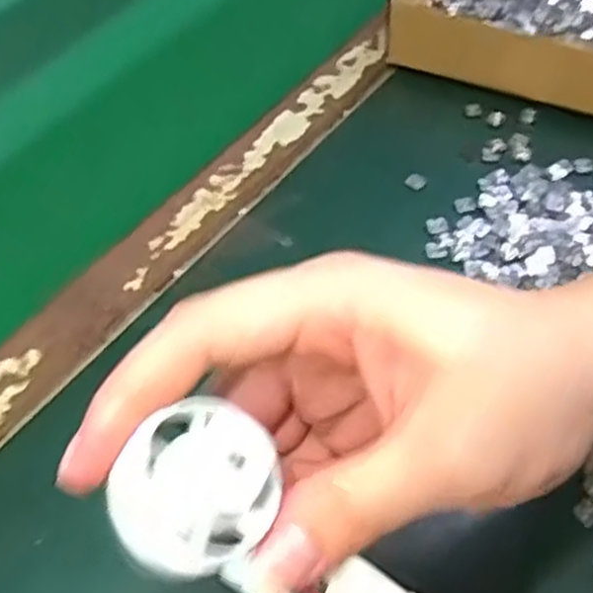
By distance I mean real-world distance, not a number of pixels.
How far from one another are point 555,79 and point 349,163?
5.23 inches

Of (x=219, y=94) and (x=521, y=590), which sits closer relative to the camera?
(x=521, y=590)

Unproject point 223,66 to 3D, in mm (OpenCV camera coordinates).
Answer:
(-63, -201, 686)

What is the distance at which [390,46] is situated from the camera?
493mm

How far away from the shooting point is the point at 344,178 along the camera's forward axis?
0.453 m

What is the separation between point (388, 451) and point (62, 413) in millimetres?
212

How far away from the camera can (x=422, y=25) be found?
1.535ft

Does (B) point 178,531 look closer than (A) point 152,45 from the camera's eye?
Yes

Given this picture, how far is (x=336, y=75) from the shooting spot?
0.505 metres

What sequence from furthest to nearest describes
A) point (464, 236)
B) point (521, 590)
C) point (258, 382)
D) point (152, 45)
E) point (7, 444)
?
point (152, 45) → point (464, 236) → point (7, 444) → point (521, 590) → point (258, 382)

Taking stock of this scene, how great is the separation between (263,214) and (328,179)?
0.044 m

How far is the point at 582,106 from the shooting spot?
0.469 meters

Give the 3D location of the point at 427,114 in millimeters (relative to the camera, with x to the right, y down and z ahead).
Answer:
(81, -113, 484)

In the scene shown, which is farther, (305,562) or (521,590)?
(521,590)

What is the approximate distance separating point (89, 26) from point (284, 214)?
0.957 feet

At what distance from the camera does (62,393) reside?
0.380 meters

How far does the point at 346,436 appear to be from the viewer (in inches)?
9.91

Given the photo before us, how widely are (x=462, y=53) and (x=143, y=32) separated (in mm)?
293

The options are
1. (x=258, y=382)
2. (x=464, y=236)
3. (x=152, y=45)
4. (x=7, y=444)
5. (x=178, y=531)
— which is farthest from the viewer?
(x=152, y=45)

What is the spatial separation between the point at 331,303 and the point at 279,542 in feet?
0.200

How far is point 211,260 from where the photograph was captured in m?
0.424

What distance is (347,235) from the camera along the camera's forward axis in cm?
43.3

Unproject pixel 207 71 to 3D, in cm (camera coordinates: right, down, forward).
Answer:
(-7.7, -19.4, 67.9)
